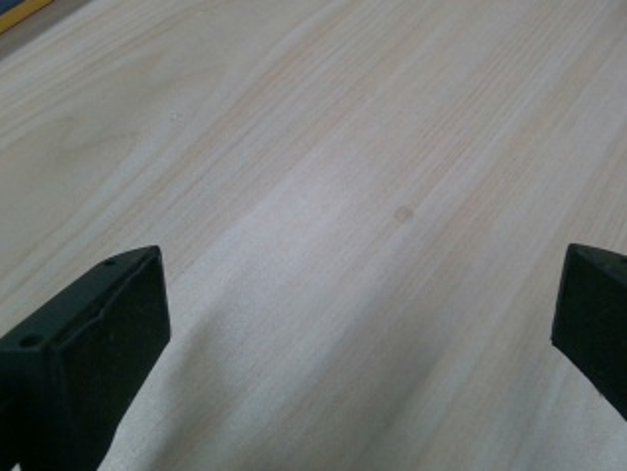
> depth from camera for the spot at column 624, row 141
Roughly 15.9 centimetres.
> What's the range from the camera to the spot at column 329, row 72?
Maybe 16.3 centimetres.
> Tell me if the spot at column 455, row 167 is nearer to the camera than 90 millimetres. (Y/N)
N.
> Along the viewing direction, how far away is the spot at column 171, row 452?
11.1 centimetres or so.
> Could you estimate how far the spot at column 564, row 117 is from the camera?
The camera is 16.2 centimetres from the spot at column 564, row 117.
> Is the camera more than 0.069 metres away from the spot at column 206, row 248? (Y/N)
Y.
